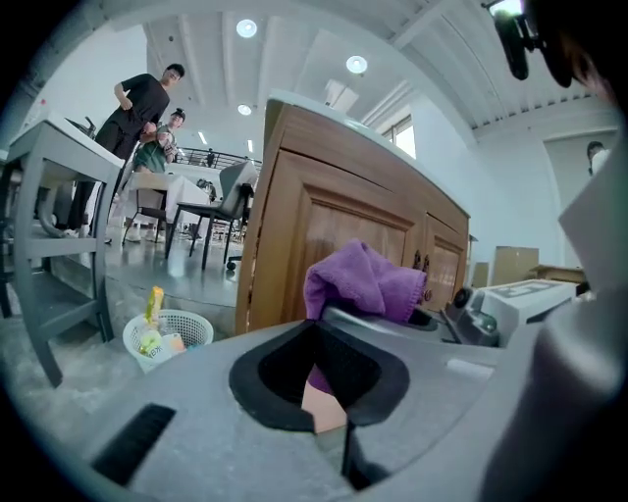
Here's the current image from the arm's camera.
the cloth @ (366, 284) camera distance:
97 mm
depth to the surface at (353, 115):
3798 mm
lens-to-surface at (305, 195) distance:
165 mm
